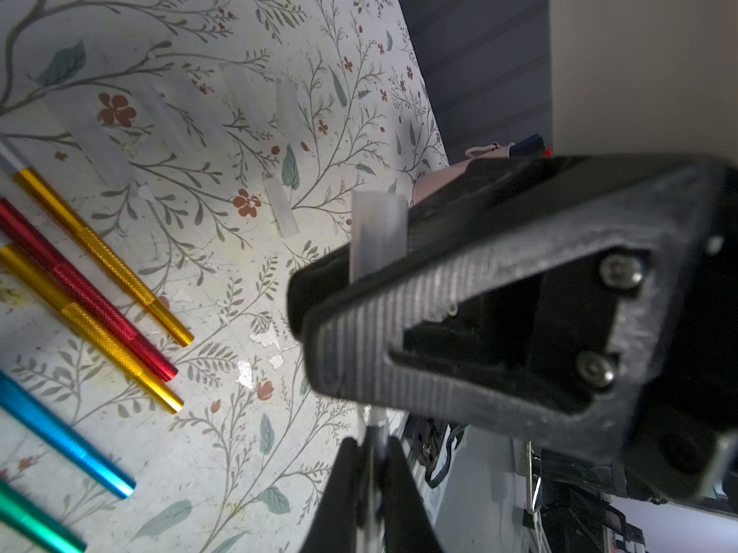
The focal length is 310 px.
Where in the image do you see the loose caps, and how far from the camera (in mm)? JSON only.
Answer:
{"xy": [281, 210], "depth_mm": 218}

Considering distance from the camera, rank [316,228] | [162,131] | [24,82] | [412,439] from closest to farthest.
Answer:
[24,82], [162,131], [316,228], [412,439]

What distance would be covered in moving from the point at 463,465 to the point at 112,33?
0.528 meters

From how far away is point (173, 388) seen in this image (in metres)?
0.160

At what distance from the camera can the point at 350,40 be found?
1.041 ft

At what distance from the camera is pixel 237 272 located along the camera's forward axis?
0.195m

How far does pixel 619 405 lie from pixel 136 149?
213 mm

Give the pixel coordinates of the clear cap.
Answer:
(378, 224)

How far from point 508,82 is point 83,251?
0.529 m

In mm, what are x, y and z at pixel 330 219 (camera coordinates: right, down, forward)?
(-33, -47, 269)

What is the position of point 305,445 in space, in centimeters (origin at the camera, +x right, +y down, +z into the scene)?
(-4.6, 11.4, 22.4)

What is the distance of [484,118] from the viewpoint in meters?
0.494

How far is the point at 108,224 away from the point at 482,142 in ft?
1.694

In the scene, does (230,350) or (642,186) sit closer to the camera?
(642,186)

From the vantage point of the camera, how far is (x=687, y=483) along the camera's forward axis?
65mm

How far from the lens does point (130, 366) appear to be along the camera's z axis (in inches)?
5.57

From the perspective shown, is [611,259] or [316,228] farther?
[316,228]

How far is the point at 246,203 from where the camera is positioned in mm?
205

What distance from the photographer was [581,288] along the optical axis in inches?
2.65
